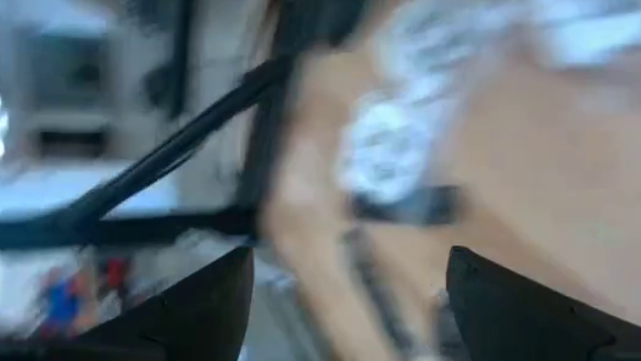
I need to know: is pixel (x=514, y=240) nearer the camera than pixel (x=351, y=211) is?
yes
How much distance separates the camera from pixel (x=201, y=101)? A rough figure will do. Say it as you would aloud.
thirty-two inches
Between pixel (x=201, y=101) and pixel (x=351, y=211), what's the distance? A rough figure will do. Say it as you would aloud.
twenty-one inches
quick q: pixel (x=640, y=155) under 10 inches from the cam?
yes
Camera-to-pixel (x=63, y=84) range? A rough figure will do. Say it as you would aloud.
one hundred seventy-six inches
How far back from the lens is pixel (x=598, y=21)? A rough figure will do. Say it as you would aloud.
eight inches
